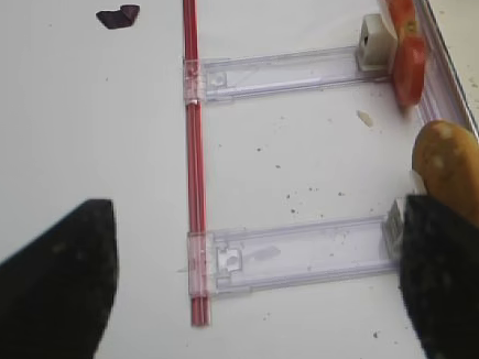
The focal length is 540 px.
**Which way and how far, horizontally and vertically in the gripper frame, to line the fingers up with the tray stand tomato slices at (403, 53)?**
right by 9.8cm, down by 2.4cm

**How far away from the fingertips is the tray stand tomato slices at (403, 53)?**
25.9cm

